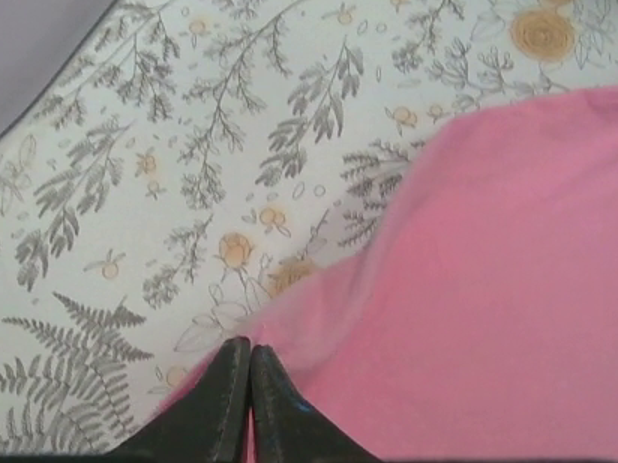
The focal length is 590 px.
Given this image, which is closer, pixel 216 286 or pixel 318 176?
pixel 216 286

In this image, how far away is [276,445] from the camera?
3.14 inches

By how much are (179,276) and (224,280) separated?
0.077 feet

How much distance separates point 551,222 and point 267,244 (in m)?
0.15

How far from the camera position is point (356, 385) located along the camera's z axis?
0.958ft

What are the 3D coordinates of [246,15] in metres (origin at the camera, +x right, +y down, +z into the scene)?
(-0.038, -0.130, 0.367)

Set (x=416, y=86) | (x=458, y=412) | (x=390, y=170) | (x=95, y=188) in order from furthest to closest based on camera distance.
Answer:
(x=416, y=86), (x=390, y=170), (x=95, y=188), (x=458, y=412)

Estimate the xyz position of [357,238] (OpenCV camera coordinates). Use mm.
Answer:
(26, 4, 319)

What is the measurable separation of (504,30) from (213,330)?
255 millimetres

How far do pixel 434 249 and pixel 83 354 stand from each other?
0.624 ft

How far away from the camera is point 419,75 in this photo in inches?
14.27

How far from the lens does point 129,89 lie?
340mm

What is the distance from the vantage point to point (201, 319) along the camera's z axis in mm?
293

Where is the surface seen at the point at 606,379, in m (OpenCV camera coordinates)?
(0.151, 0.076, 0.306)

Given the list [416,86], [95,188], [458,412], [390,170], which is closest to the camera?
[458,412]

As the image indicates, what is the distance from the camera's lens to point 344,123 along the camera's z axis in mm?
345

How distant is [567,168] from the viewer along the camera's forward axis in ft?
1.14

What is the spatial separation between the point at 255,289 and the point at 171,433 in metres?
0.22

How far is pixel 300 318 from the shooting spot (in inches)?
11.65

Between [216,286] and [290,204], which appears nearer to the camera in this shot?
[216,286]

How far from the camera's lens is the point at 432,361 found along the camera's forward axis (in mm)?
300

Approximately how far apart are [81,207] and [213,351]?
4.21 inches
